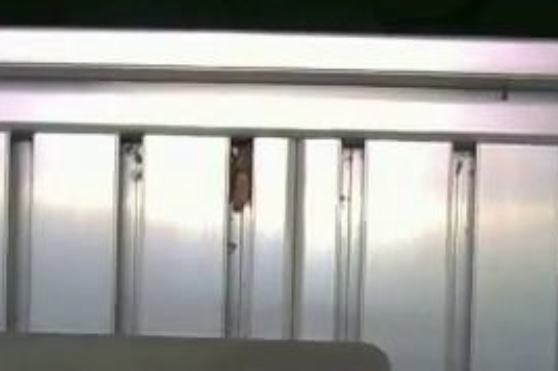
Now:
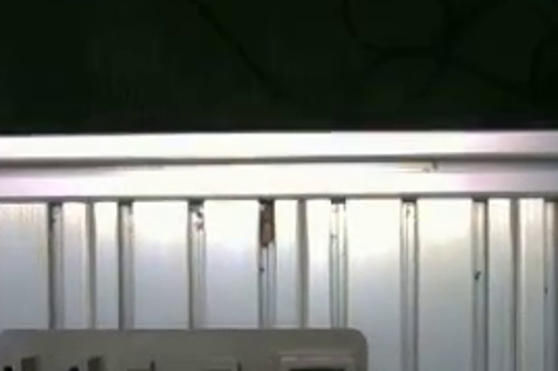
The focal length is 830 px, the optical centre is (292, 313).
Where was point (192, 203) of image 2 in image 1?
[126, 138]
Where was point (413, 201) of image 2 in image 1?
[470, 147]
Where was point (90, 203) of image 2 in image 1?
out of view
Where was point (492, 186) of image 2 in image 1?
out of view
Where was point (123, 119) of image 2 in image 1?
hidden
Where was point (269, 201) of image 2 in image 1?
[246, 139]
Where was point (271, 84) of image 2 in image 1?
hidden
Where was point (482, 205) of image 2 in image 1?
out of view
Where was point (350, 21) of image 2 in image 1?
out of view
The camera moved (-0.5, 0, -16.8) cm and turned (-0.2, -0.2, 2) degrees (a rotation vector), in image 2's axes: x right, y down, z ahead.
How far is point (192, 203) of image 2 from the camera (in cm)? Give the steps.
In image 1: (126, 138)
Lens distortion: small
With the camera's turn undone = (126, 138) rotated by (0.2, 0.2, -2) degrees = (123, 141)
Shift in x = 123 - 192 = -69 px
Pixels from centre = 123 - 292 = -169 px
Depth = (focal length * move right - pixels from centre * move ahead) / shift = (830 * (-0.5) - (-169) * (-16.8)) / (-69) = (-415 - 2839.2) / (-69) = -3254.2 / (-69) = 47.2 cm
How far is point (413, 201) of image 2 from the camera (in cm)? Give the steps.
In image 1: (470, 147)
Lens distortion: small
With the camera's turn undone = (470, 147) rotated by (0.2, 0.2, -2) degrees = (467, 138)
Shift in y = 138 - 201 = -63 px
Pixels from centre = 138 - 313 = -175 px
Depth = (focal length * move down - pixels from centre * move ahead) / shift = (830 * 0 - (-175) * (-16.8)) / (-63) = (0 - 2940) / (-63) = -2940 / (-63) = 46.7 cm
